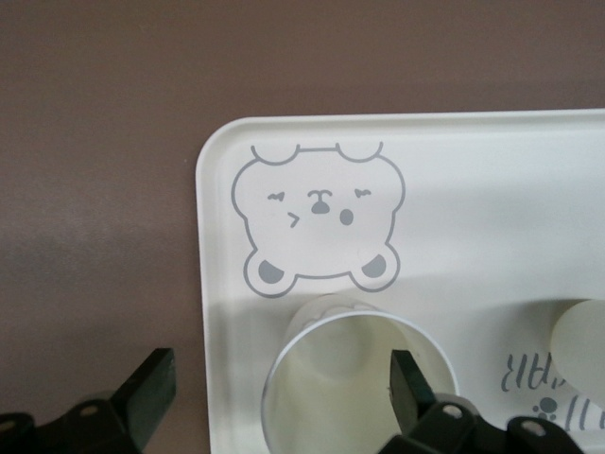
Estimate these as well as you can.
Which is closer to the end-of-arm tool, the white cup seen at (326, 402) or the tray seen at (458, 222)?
white cup
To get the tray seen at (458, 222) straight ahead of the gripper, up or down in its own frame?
up
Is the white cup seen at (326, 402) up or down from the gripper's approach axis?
down
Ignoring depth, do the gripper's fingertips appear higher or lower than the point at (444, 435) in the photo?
higher
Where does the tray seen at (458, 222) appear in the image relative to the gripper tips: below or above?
above
